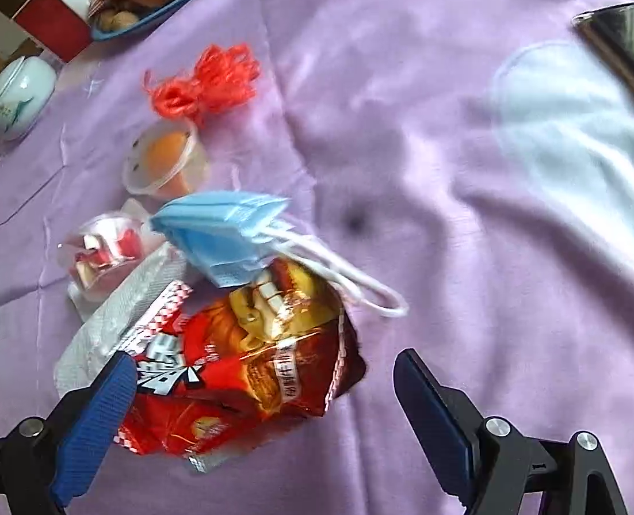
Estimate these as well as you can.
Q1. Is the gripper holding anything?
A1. no, it's empty

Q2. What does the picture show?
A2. An open black gripper reaches toward a shiny red snack bag, a blue face mask, small clear cups and a bundle of red string on a purple cloth.

Q3. depth of the red snack bag near x=248, y=373
(in inches) Number only.
A3. 4.5

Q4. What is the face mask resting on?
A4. the red snack bag

Q5. By how much does the camera's distance to the point near x=207, y=88 exceed its distance to the point at x=144, y=271? (in inches) Number only.
A5. 1.3

